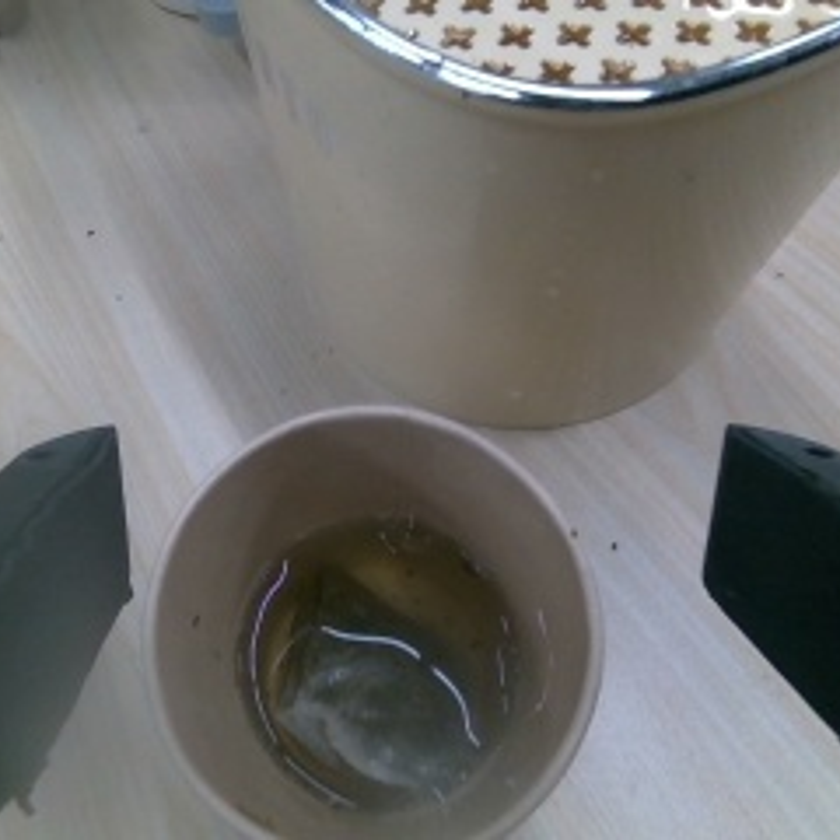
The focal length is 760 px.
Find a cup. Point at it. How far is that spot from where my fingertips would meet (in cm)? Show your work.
Where the fingertips would meet: at (408, 463), depth ≈ 11.2 cm
Cup: at (351, 463), depth ≈ 15.2 cm
Ahead = object depth − fingertip depth = 15.2 − 11.2 = 4.0 cm
Right of the fingertips ≈ -0.8 cm
Down from the fingertips ≈ 0.2 cm
Straight-line distance = √(ahead² + right² + down²) = √(4.0² + (-0.8)² + 0.2²) = 4.1 cm
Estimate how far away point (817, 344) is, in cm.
23.1
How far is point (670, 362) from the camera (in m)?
0.209
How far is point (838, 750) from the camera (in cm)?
18.3
